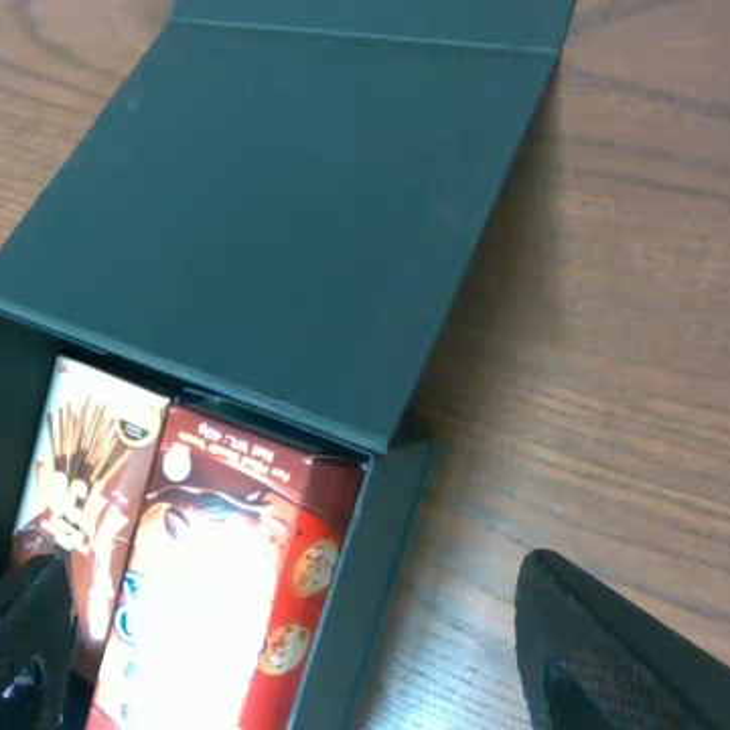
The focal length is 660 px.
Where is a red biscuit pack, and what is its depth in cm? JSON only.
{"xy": [246, 507], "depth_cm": 22.7}
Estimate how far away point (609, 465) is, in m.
0.254
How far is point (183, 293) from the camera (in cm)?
26.0
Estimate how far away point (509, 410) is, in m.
0.270
